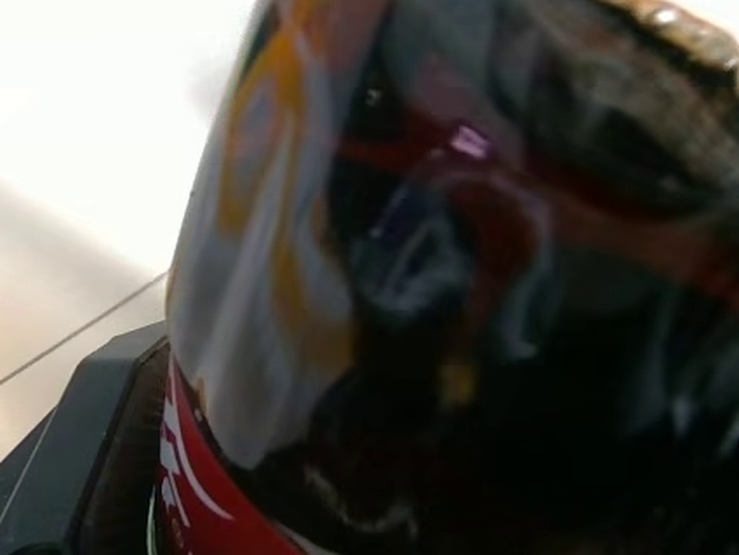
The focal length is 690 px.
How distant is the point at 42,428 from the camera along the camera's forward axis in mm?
66

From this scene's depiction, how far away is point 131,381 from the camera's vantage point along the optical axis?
70mm

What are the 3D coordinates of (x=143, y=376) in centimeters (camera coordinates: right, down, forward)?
(-2.4, 1.0, 7.1)

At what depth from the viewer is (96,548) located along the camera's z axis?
5.9cm

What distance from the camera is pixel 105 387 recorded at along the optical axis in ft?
0.227

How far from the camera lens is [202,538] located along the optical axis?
2.34 inches

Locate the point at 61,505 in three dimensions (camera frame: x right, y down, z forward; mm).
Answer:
(-27, 20, 58)

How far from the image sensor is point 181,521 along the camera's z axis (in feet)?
0.200

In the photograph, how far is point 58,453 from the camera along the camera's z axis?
0.205 feet

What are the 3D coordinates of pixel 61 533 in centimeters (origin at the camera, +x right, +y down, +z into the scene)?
(-2.6, 2.2, 5.6)

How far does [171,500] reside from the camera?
0.062 m

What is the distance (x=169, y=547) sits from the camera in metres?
0.063
